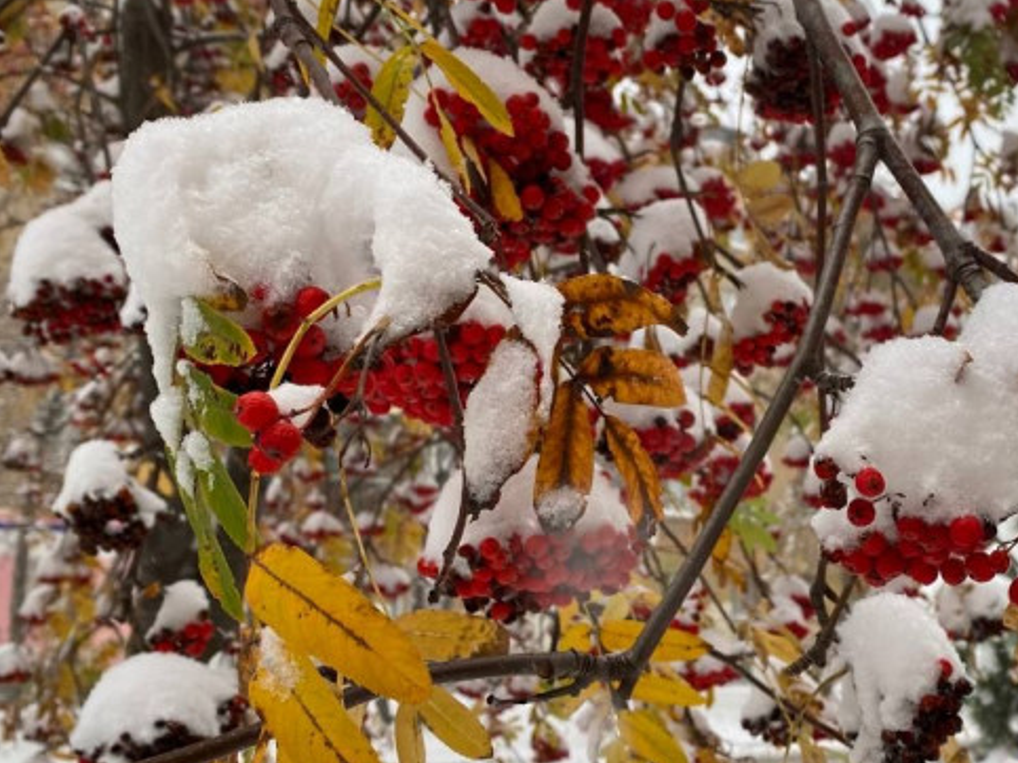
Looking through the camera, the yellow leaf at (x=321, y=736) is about 13.4 in away.
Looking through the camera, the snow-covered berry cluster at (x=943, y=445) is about 17.6 in away.
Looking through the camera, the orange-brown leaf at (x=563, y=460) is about 17.9 in away.
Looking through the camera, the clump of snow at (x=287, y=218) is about 16.8 in away.
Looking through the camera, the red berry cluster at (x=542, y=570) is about 22.2 in away.
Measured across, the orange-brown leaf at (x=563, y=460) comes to 0.7 in.
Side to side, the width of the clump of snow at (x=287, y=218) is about 4.4 in.
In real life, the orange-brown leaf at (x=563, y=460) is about 1.9 in long.
